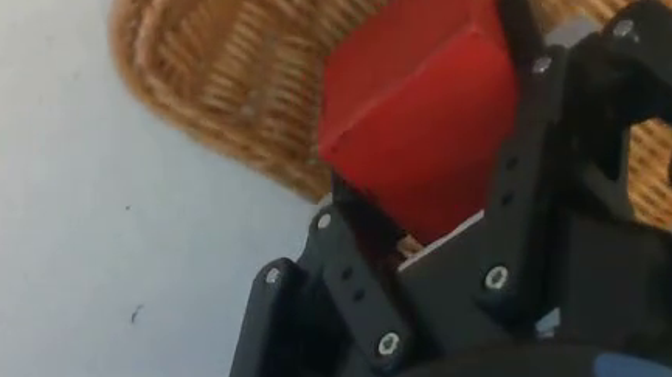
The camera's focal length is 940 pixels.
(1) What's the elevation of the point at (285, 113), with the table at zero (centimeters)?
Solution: roughly 4.4 centimeters
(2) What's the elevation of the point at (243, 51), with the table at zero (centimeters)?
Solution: roughly 3.1 centimeters
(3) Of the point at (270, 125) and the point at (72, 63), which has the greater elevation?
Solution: the point at (270, 125)
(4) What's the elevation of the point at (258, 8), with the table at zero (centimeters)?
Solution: roughly 1.5 centimeters
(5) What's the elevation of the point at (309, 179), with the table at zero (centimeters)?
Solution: roughly 6.5 centimeters
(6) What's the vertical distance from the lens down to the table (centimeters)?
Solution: roughly 32.3 centimeters
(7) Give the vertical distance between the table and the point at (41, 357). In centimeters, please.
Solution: roughly 0.0 centimeters
